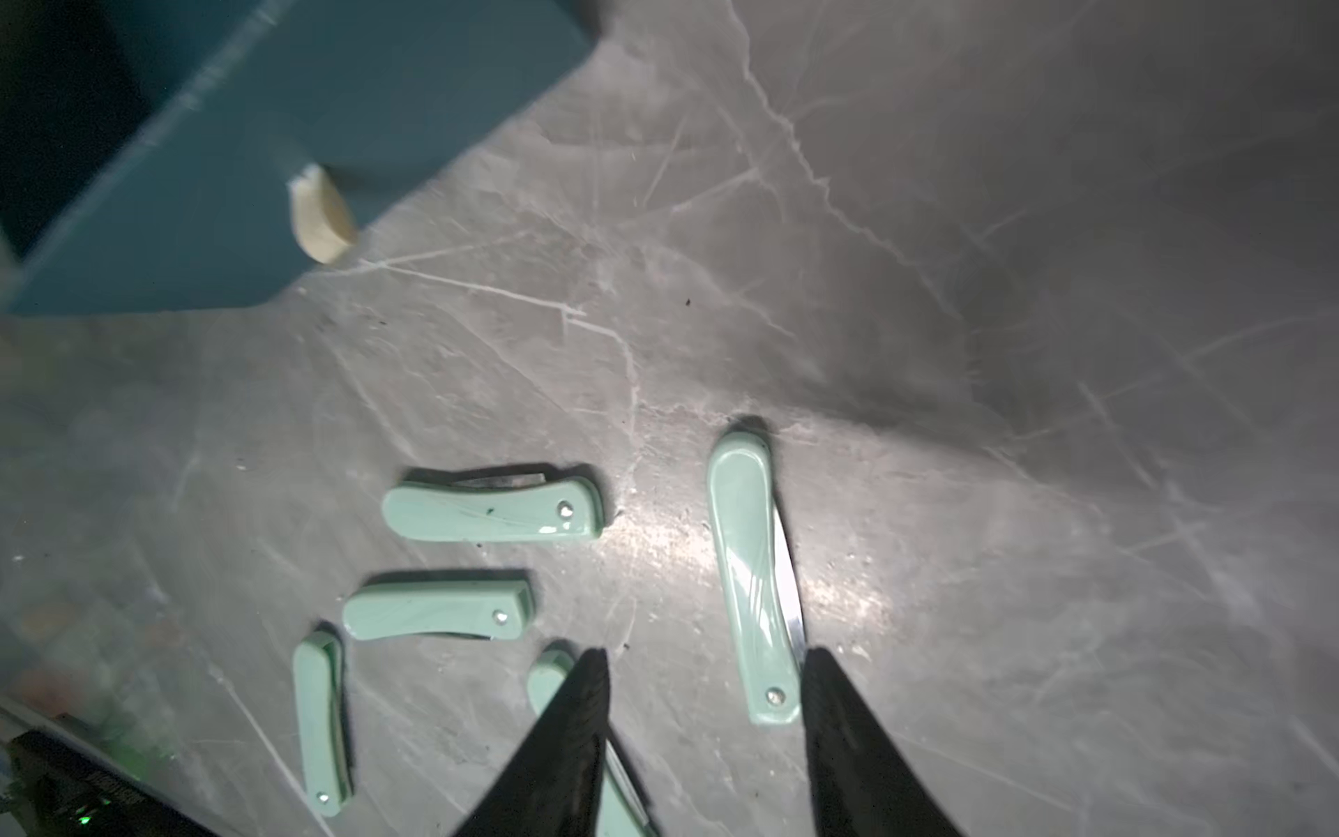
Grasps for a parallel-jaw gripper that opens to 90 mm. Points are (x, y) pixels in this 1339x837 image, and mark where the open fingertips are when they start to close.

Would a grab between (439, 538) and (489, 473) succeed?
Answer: No

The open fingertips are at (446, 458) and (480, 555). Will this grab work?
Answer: Yes

